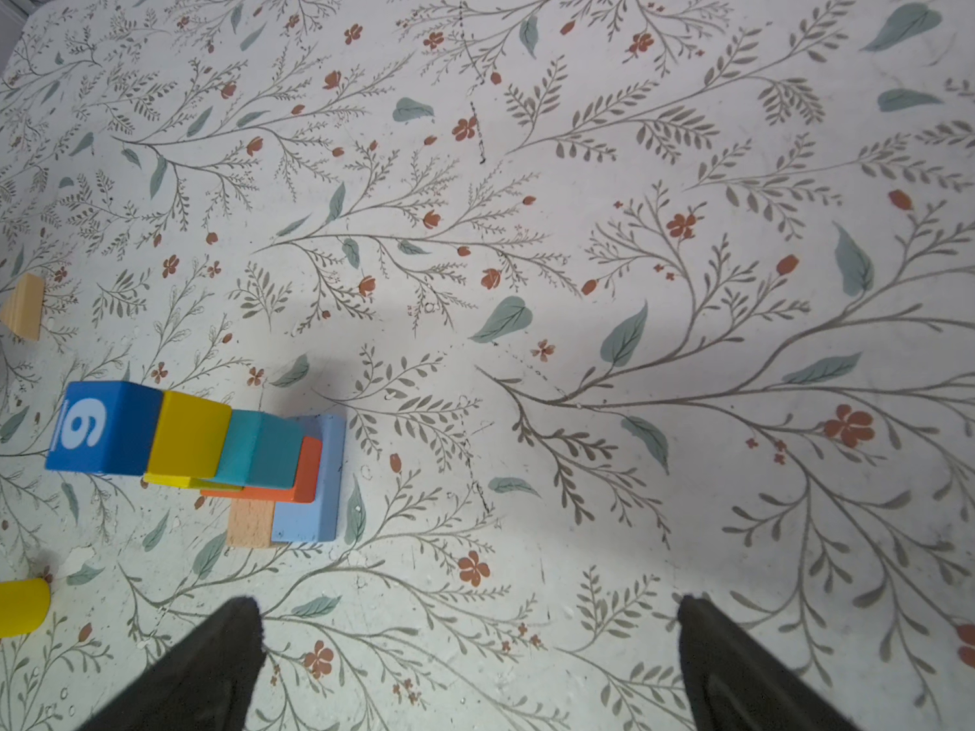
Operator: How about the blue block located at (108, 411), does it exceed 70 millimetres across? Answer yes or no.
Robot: No.
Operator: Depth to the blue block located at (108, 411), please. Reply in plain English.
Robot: It's about 148 millimetres away.
